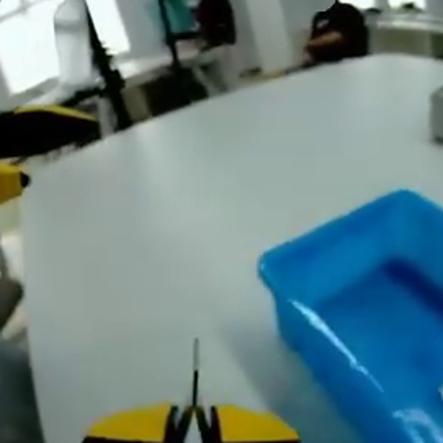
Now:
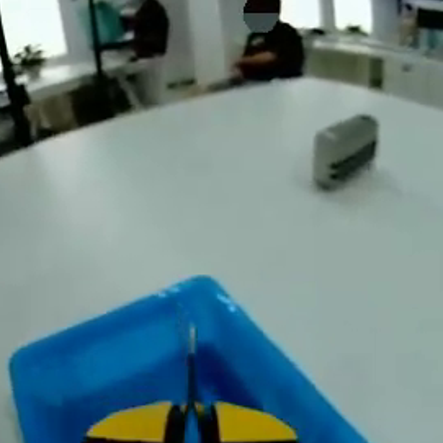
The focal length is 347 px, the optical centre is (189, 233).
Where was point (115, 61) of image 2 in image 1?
[188, 51]
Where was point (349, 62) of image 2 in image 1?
[409, 40]
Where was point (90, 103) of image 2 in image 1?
[165, 95]
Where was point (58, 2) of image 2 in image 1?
[114, 0]
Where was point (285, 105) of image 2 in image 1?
[376, 78]
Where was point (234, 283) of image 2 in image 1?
hidden
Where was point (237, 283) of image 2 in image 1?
hidden
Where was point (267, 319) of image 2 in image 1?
hidden
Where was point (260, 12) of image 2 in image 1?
out of view
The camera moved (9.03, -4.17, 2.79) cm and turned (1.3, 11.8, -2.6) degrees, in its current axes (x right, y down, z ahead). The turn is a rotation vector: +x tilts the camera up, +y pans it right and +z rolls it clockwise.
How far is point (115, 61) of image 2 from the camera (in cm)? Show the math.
In image 1: (188, 51)
Lens distortion: too large to triangulate
Estimated depth ≈ 200.7 cm
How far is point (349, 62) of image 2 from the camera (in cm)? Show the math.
In image 1: (409, 40)
Lens distortion: too large to triangulate
Estimated depth ≈ 278.3 cm
